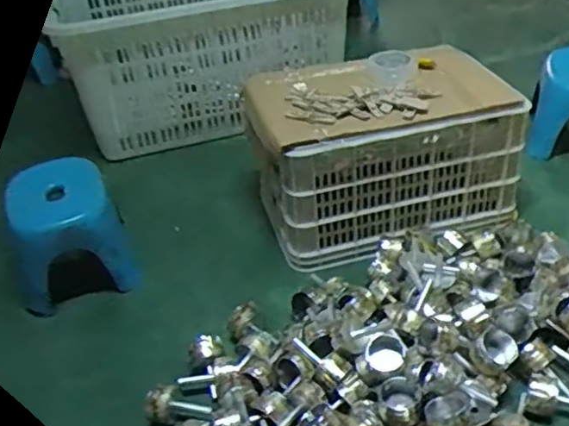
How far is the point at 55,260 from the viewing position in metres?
1.34

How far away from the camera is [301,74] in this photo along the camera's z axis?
1484 millimetres

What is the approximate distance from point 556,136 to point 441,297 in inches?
28.28

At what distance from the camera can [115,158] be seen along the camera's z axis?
1.97m

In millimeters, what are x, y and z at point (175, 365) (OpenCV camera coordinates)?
(-222, 310, 1296)

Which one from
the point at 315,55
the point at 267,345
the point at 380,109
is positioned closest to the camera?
the point at 267,345

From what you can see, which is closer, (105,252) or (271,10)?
(105,252)

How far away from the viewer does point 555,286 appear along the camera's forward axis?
116.6cm

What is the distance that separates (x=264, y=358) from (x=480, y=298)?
0.40 metres

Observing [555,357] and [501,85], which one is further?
[501,85]

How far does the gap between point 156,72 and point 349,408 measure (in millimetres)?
1519

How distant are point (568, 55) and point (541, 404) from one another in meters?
1.06

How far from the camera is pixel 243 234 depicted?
1.49 metres

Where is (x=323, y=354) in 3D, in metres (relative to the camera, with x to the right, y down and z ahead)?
(0.068, 0.246, 1.097)

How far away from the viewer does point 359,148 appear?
1242mm

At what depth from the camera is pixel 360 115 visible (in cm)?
126.5

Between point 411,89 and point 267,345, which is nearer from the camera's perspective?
point 267,345

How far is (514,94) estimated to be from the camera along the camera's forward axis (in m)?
1.26

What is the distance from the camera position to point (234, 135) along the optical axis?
189.0cm

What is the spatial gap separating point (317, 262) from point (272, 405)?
416 mm

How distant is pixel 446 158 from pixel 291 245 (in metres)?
0.37

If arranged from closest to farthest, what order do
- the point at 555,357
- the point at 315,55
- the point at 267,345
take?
1. the point at 555,357
2. the point at 267,345
3. the point at 315,55

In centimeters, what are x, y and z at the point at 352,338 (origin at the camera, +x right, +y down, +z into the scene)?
(11.7, 21.6, 109.3)
